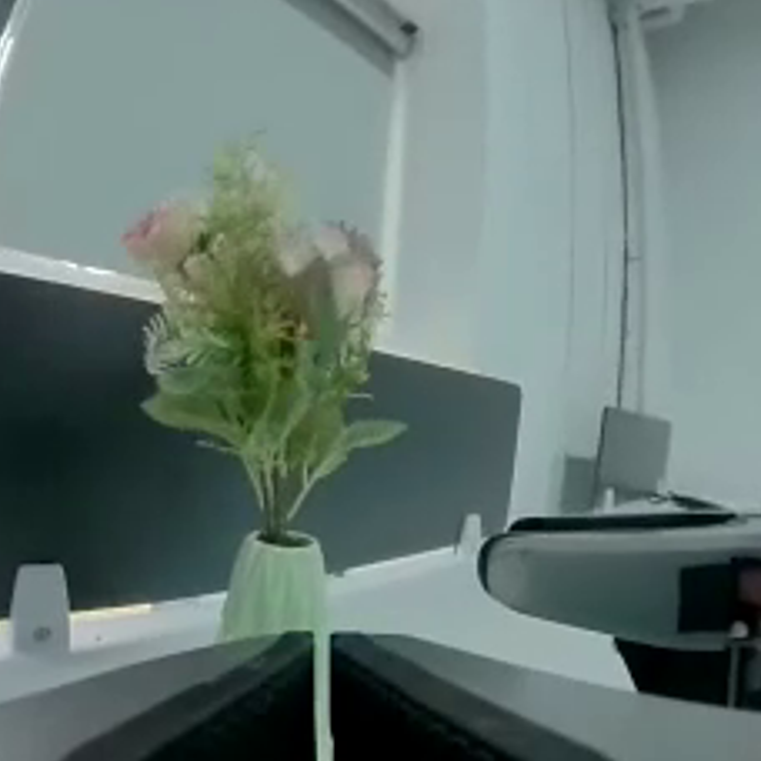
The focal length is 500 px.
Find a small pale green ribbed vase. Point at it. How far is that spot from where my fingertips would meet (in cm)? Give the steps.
Where the fingertips would meet: pixel (353, 623), depth ≈ 11.0 cm
Small pale green ribbed vase: pixel (278, 582), depth ≈ 22.2 cm
Ahead = object depth − fingertip depth = 22.2 − 11.0 = 11.2 cm
Right of the fingertips ≈ -2.6 cm
Down from the fingertips ≈ 3.4 cm
Total distance = √(ahead² + right² + down²) = √(11.2² + (-2.6)² + 3.4²) = 12.0 cm
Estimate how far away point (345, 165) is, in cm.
84.3
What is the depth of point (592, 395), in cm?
131.6
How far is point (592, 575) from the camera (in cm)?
13.9
